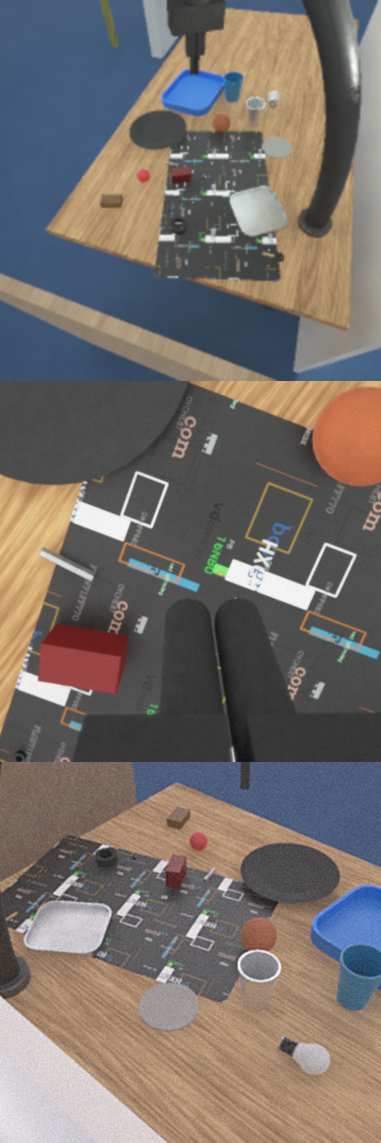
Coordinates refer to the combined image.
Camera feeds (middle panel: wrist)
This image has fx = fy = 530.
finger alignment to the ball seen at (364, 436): 107 mm right, 34 mm up.
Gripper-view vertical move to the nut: Down.
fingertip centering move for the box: 82 mm left, 135 mm down.
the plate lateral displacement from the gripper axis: 106 mm left.
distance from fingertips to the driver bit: 297 mm.
